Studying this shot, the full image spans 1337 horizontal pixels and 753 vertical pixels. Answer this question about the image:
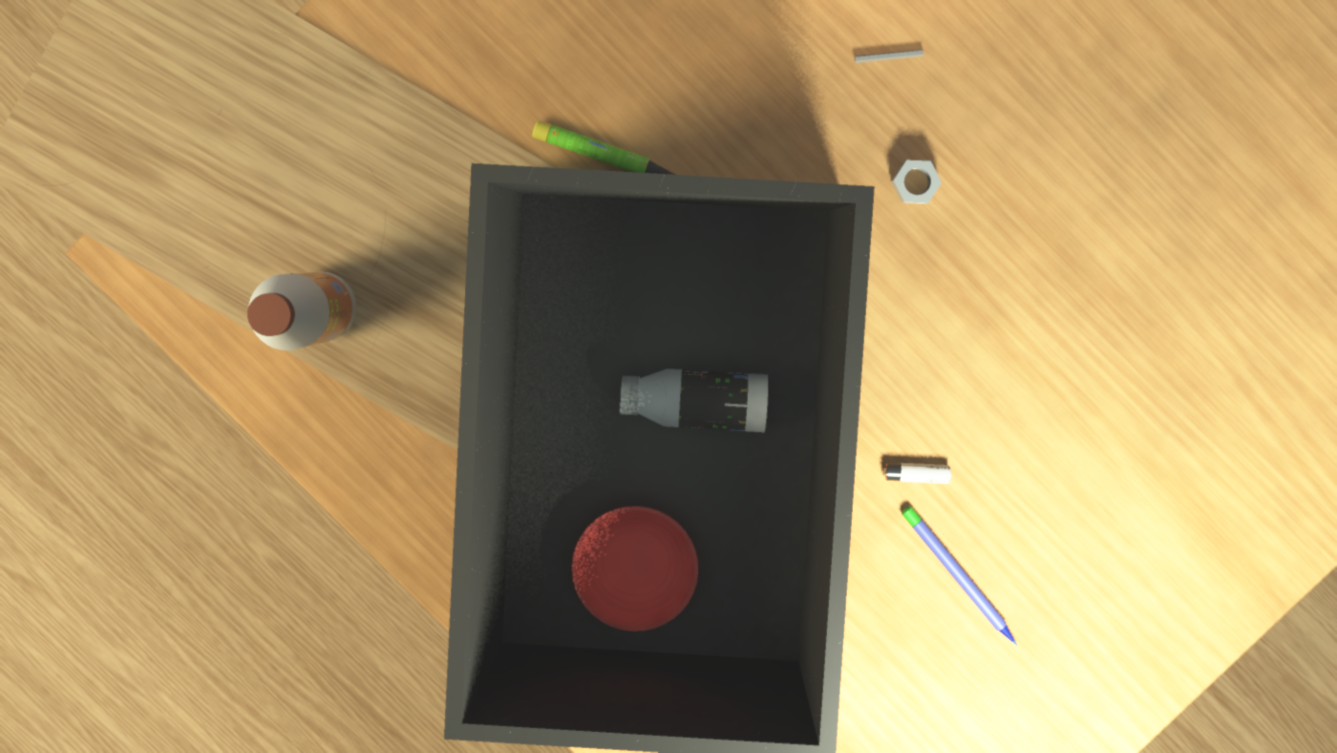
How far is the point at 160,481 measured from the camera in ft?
6.356

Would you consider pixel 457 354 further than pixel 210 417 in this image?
No

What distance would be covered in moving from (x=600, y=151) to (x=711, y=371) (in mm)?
191

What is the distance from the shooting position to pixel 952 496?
125.2 cm

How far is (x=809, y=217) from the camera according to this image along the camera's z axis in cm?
123.1

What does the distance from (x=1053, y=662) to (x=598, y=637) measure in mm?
365

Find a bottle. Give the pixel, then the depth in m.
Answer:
(301,310), 1.116 m

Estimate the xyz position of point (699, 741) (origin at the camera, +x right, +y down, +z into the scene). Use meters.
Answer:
(0.021, 0.241, 1.044)

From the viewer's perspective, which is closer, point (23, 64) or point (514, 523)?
point (514, 523)

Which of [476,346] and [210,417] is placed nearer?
[476,346]

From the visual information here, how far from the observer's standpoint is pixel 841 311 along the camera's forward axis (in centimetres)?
106.6

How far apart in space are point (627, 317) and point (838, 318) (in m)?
0.211

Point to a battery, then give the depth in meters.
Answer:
(918,472), 1.237 meters

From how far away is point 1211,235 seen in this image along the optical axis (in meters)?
1.232

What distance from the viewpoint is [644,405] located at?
1.208 m

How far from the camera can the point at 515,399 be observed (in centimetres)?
124.7

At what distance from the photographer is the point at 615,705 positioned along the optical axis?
43.59 inches

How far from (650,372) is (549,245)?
127mm

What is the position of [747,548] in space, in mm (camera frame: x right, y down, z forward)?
(63, 136, 1253)
